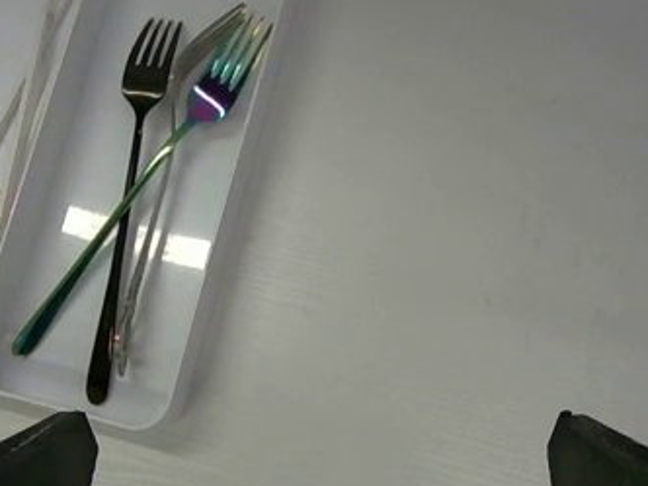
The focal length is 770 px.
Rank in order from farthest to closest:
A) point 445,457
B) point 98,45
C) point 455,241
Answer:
point 98,45
point 455,241
point 445,457

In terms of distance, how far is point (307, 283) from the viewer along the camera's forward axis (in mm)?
397

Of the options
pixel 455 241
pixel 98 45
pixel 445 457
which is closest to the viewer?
pixel 445 457

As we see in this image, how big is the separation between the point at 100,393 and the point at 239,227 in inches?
4.34

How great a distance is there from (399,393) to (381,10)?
0.207m

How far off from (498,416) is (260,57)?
219mm

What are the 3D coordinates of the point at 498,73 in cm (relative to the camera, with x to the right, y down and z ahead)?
(9.3, -9.0, 42.2)

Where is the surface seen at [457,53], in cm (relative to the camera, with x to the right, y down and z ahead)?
(7.2, -10.1, 42.5)

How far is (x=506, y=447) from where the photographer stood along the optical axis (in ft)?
1.227

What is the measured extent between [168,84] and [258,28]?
2.13 inches

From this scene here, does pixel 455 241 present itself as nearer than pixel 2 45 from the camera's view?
Yes

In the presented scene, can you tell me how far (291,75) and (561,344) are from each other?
0.200 metres

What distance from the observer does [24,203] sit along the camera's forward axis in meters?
0.397

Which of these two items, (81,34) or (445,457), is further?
(81,34)

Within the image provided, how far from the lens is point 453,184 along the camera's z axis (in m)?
0.408

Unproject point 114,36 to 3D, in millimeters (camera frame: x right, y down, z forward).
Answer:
(-114, -112, 430)

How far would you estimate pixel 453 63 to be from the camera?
424mm

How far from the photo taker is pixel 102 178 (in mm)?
409

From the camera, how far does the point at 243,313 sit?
1.293 ft

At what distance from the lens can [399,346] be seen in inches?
15.27

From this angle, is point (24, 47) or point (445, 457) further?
point (24, 47)

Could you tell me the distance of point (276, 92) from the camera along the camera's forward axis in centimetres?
42.2

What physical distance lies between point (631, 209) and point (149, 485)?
11.16 inches
